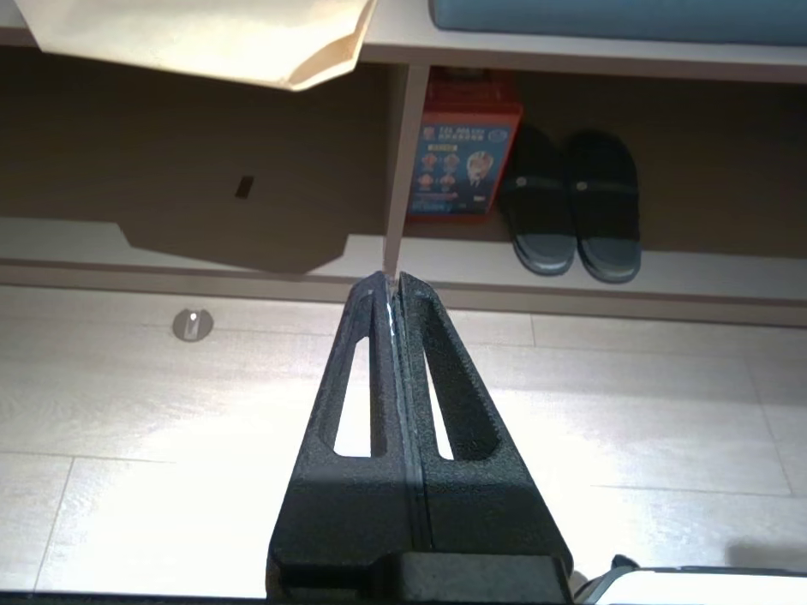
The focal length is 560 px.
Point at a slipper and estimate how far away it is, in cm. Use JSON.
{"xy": [533, 200], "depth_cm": 80.4}
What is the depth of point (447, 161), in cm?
72.6
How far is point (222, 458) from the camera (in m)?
0.720
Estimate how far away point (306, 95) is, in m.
0.943
